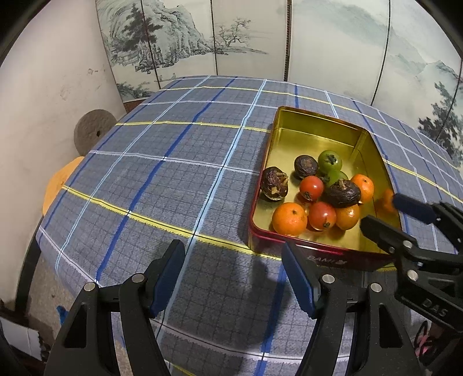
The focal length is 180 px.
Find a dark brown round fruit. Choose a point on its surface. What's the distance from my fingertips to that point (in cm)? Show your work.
Where the fingertips would meet: at (231, 241), depth ≈ 13.1 cm
Dark brown round fruit: at (274, 183), depth ≈ 19.4 cm
Ahead = object depth − fingertip depth = 19.4 − 13.1 = 6.3 cm
Right of the fingertips ≈ 4.7 cm
Down from the fingertips ≈ -4.8 cm
Straight-line distance = √(ahead² + right² + down²) = √(6.3² + 4.7² + (-4.8)²) = 9.2 cm
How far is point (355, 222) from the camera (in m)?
0.163
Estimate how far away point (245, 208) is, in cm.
21.3
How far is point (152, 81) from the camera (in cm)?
109.9
